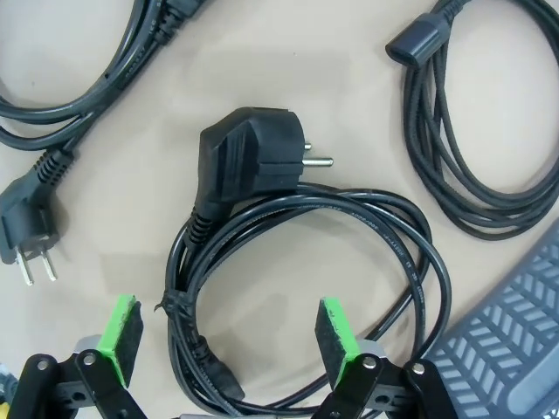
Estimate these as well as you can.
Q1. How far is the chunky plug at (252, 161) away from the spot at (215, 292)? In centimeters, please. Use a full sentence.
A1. The direct distance between the chunky plug at (252, 161) and the spot at (215, 292) works out to 8.2 cm.

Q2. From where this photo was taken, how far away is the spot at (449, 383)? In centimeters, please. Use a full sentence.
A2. The distance between the lens and the spot at (449, 383) is 16.3 cm.

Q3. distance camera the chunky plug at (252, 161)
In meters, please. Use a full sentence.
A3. The estimated depth of the chunky plug at (252, 161) from the camera is 0.118 m.

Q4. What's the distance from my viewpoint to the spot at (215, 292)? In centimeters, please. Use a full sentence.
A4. Relative to the camera, the spot at (215, 292) sits at a depth of 16.6 cm.

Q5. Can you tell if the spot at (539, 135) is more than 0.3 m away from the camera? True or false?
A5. False

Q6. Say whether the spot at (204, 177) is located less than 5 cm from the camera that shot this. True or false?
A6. False

